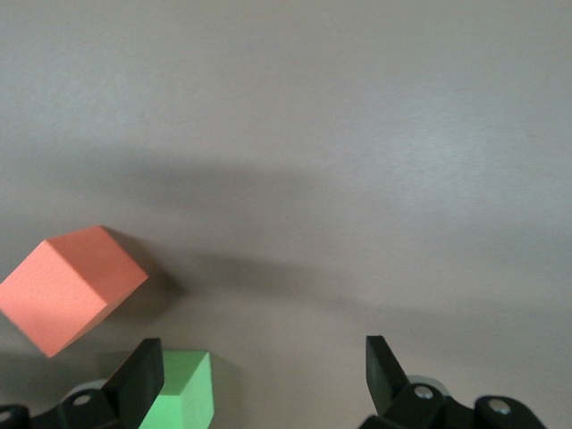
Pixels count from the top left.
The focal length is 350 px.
Compared with the orange block at [76, 277], the green block at [183, 406] sits to the right in the photo.
Toward the green block at [183, 406], the orange block at [76, 277] must move in the image in this vertical direction: down.
